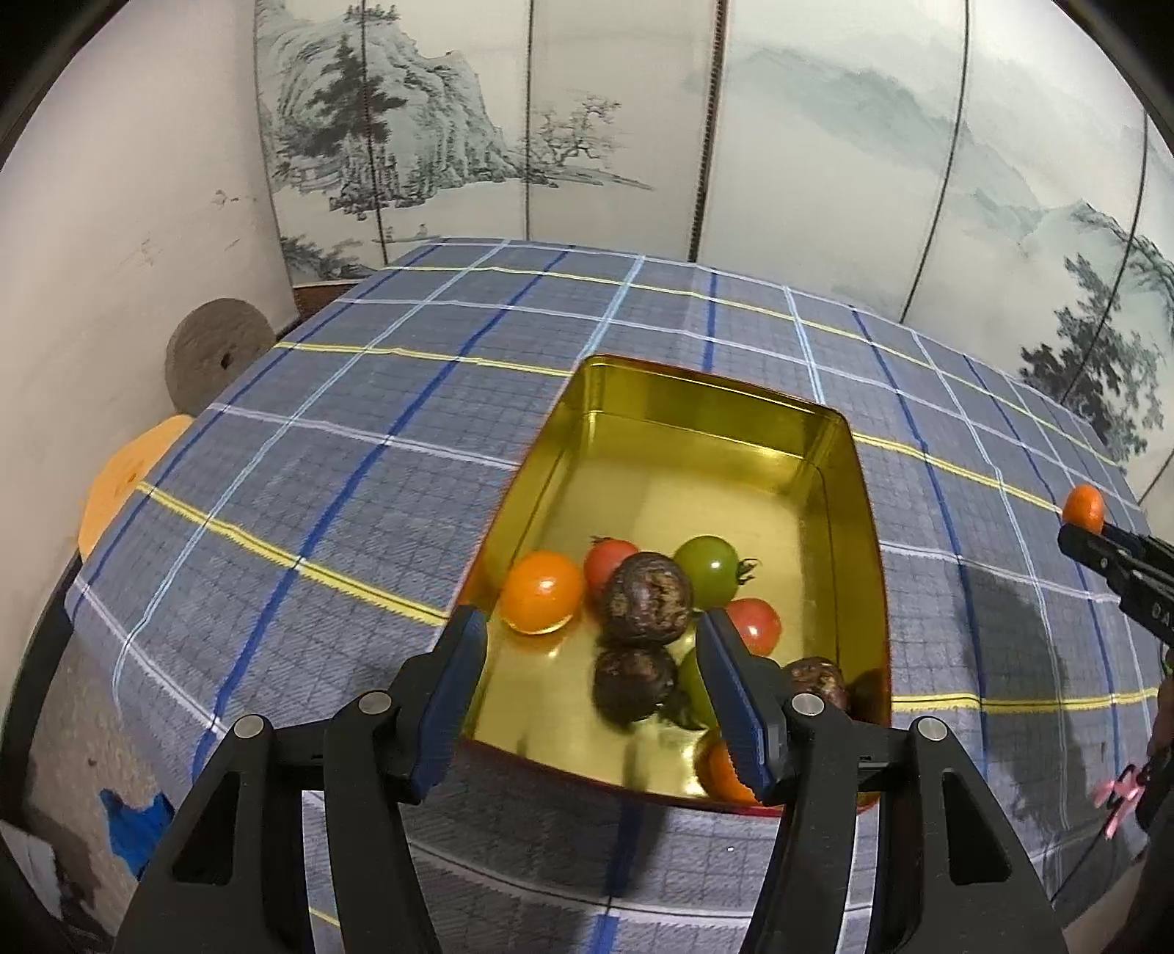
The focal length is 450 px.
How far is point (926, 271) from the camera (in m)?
0.663
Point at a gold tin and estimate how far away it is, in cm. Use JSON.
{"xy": [650, 455], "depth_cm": 28.5}
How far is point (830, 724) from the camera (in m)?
0.066
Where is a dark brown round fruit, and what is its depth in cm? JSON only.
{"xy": [646, 604], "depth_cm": 17.1}
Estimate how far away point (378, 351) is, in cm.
37.1
